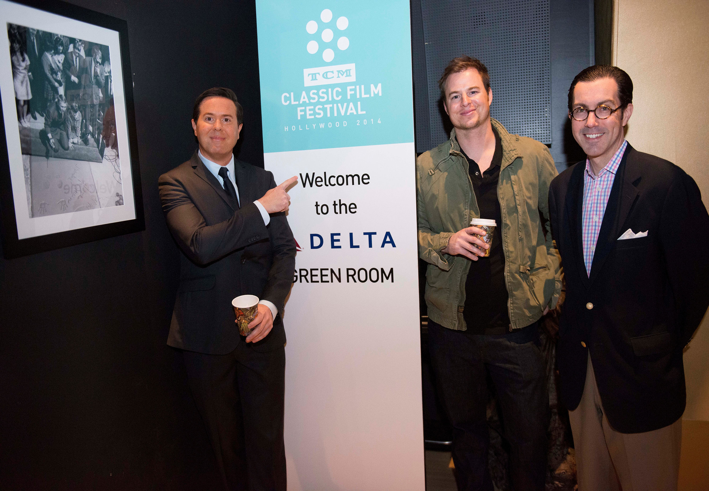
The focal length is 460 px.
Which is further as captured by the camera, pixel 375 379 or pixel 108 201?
pixel 375 379

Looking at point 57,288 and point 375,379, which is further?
point 375,379

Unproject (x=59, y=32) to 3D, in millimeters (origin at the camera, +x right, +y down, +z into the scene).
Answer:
(-1026, -742, 1604)

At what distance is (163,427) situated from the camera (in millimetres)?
2152

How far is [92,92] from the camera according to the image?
1749mm

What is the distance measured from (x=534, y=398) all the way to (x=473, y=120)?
132 cm

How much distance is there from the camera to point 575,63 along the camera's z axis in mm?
3033

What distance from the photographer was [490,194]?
214 centimetres

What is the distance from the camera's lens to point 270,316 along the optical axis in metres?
2.07

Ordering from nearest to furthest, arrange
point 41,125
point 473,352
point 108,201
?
point 41,125 < point 108,201 < point 473,352

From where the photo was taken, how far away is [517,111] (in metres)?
3.09

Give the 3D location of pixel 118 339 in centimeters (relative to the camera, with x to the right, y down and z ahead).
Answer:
(-97, 39, 190)

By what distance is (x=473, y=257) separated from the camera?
2016 millimetres

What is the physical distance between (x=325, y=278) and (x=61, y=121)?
135 centimetres

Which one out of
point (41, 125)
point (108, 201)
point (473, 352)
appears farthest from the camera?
point (473, 352)

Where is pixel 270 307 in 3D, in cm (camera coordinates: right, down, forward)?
(-38, 28, 210)

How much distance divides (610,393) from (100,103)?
2.27 meters

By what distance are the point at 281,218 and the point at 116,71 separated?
0.92 metres

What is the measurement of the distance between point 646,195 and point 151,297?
208 cm

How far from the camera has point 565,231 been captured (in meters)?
1.93

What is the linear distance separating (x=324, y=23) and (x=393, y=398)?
1.94 meters

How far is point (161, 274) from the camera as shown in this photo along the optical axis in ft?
7.11

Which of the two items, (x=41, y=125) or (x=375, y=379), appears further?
(x=375, y=379)
